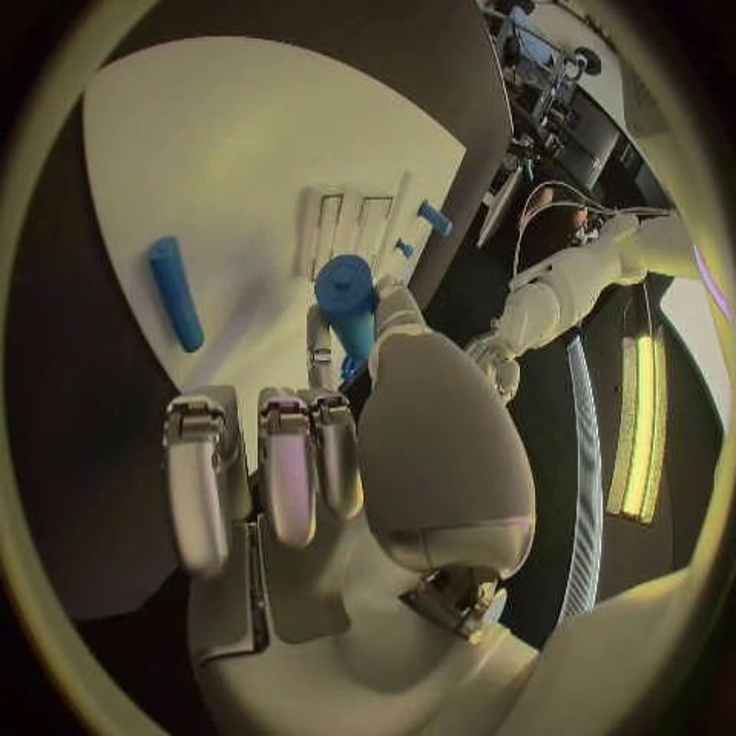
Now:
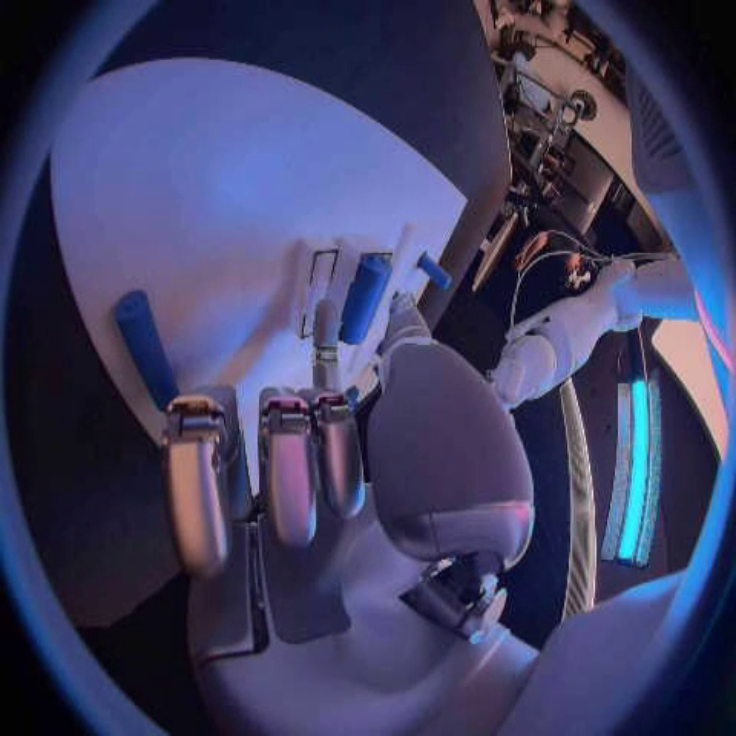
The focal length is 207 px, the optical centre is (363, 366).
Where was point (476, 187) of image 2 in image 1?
[475, 138]
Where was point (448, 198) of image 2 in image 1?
[447, 148]
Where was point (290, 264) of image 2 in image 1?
[300, 210]
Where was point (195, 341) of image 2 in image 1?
[216, 285]
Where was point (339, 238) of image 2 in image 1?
[344, 183]
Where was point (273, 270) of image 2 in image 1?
[285, 216]
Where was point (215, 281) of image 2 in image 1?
[234, 227]
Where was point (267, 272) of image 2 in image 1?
[280, 218]
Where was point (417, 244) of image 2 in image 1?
[418, 192]
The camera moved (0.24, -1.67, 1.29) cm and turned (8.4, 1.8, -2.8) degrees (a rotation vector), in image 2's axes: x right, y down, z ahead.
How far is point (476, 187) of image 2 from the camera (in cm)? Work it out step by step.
Same point in image 1: (475, 138)
Lens distortion: too large to triangulate
Depth ≈ 25.7 cm
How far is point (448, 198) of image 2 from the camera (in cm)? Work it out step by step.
Same point in image 1: (447, 148)
Lens distortion: too large to triangulate
Depth ≈ 21.1 cm
